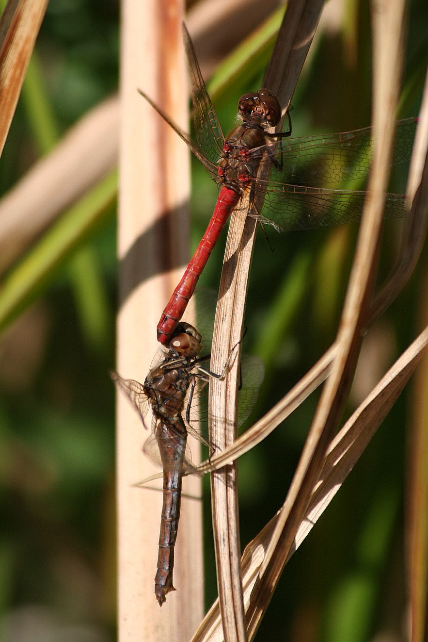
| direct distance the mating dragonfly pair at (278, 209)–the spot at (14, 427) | 0.070 m |
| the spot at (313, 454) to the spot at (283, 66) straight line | 0.047 m |
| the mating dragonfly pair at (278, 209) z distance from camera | 0.106 m |
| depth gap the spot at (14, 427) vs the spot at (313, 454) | 0.065 m |
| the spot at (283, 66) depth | 0.088 m |
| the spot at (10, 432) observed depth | 0.139 m |
